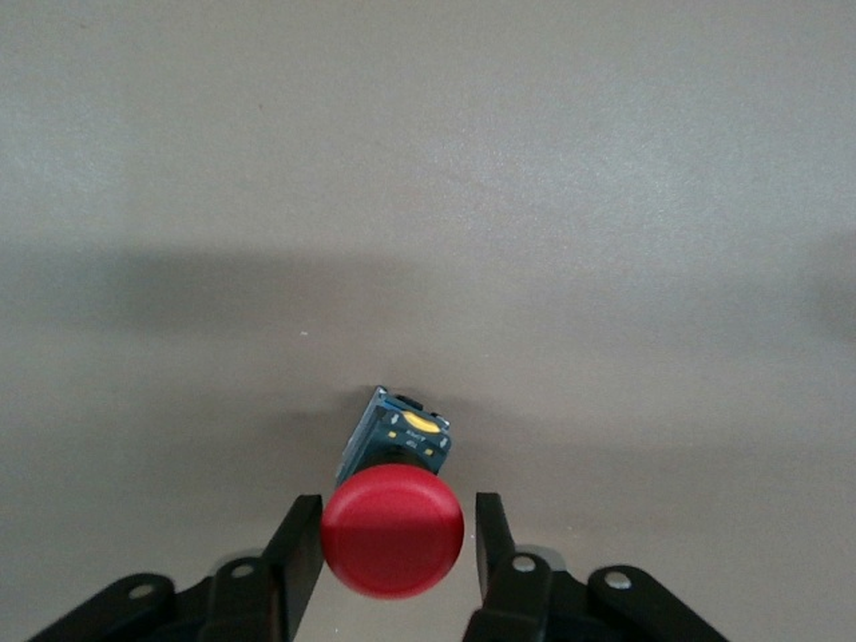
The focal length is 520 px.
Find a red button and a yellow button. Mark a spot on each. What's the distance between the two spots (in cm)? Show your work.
Red button: pixel (393, 520), depth ≈ 13.3 cm
Yellow button: pixel (415, 420), depth ≈ 17.6 cm
Difference across the image ≈ 1.9 cm
Depth difference = 17.6 − 13.3 = 4.3 cm
Total distance = √(difference across the image² + depth difference²) = √(1.9² + 4.3²) = 4.7 cm
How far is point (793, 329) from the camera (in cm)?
21.5
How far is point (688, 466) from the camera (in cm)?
22.2
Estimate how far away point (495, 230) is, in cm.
19.8
